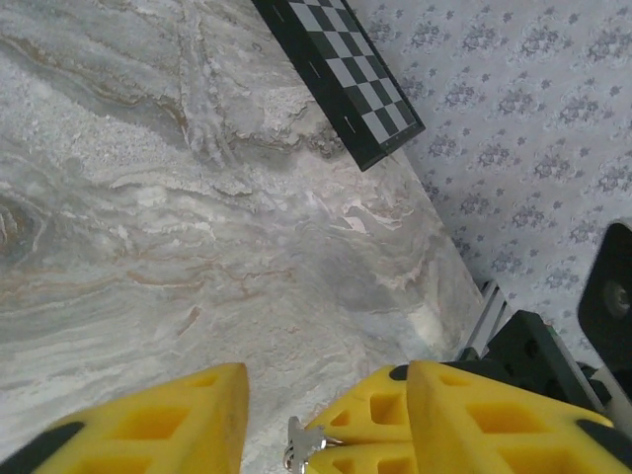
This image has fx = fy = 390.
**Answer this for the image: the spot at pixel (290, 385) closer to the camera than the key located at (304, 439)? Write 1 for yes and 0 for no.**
0

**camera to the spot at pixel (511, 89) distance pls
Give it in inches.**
about 23.5 inches

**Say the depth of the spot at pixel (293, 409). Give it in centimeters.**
about 28.6 centimeters

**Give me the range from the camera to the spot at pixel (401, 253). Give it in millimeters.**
about 490 millimeters

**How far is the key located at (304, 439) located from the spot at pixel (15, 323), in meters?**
about 0.170 meters

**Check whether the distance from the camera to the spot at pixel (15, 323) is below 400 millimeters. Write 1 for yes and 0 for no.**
1

